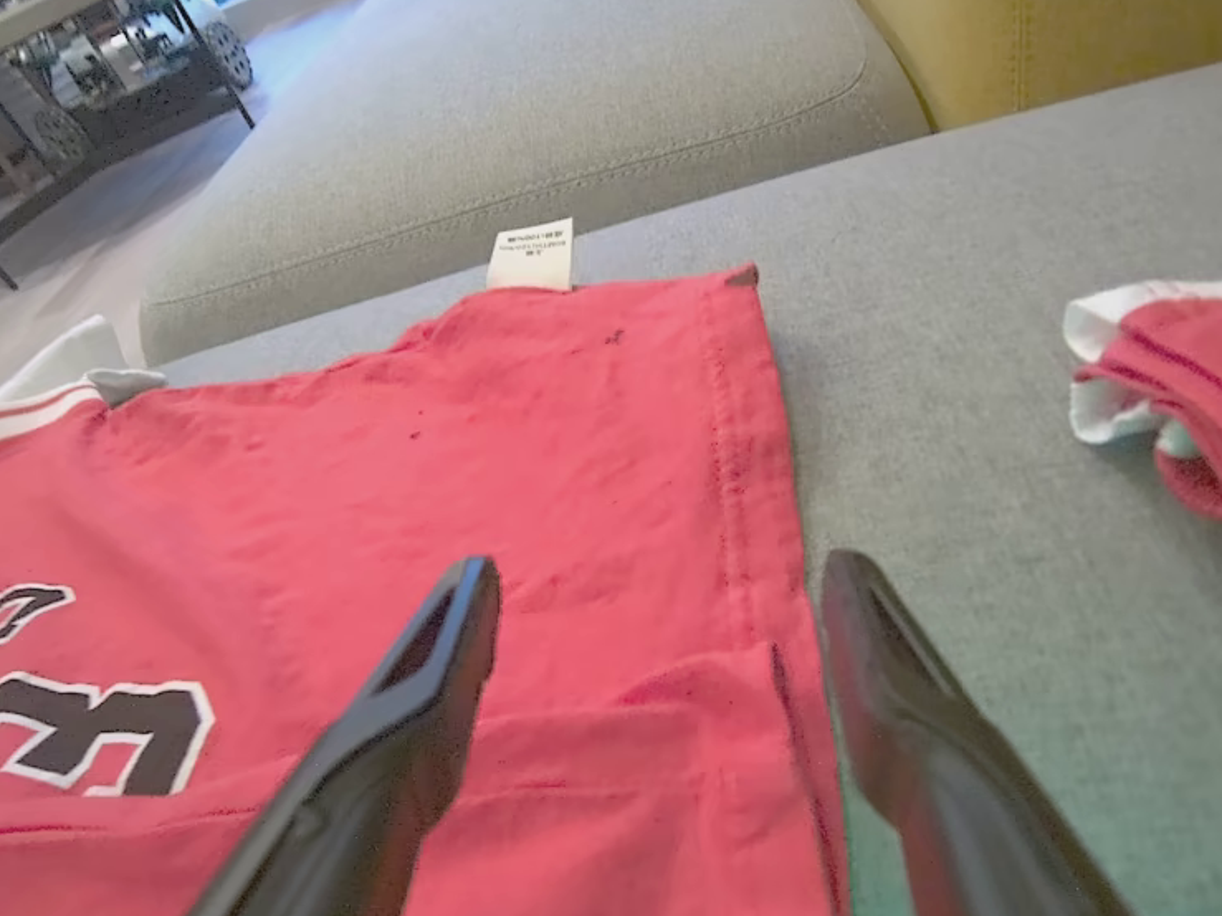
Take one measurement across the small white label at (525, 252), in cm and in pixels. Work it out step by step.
True span ≈ 2.6 cm
Edges: (492, 252), (573, 254)
Apparent span = √((573 - 492)² + (254 - 252)²) = 81 px
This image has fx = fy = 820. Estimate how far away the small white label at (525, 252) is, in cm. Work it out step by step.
Depth = focal length × true span / apparent span = 820 × 2.6 / 81 = 26.3 cm
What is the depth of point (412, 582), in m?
0.193
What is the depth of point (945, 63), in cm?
46.5
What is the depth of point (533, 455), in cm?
20.8
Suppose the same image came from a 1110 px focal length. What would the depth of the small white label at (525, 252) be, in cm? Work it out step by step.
Depth = focal length × true span / apparent span = 1110 × 2.6 / 81 = 35.6 cm
